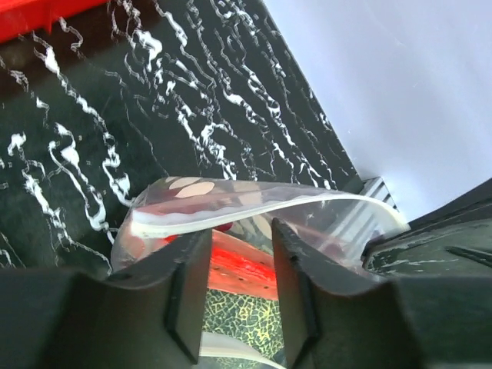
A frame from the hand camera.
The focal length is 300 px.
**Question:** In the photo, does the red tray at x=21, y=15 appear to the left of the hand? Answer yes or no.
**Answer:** Yes

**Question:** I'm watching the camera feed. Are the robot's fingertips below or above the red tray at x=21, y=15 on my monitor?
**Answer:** Below

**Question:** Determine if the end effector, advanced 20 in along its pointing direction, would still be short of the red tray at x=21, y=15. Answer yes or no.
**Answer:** No

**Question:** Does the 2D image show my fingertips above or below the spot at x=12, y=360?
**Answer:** Above

